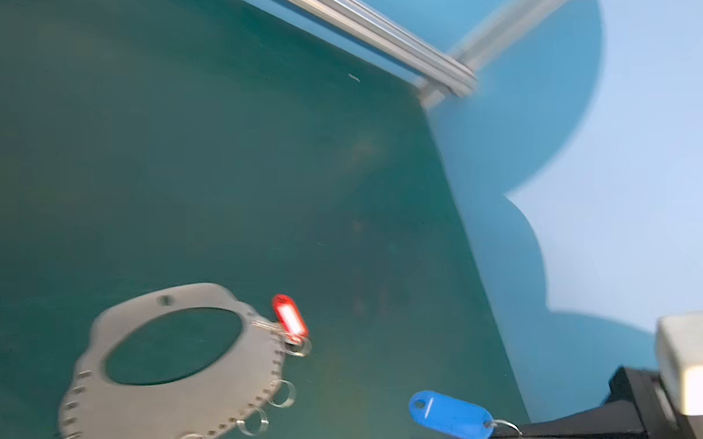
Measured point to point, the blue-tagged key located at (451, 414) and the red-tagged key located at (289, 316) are 22 cm apart.
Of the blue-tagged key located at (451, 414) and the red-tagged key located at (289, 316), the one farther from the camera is the red-tagged key.
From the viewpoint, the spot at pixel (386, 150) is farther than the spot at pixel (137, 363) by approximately 34 cm.
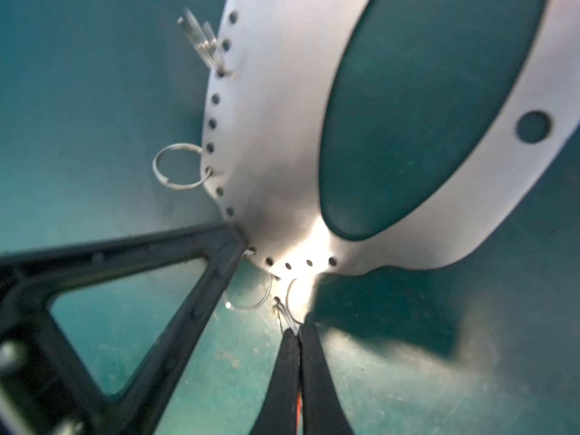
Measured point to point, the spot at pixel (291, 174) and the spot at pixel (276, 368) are 6 cm apart.
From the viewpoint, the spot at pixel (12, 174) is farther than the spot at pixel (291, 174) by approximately 8 cm.
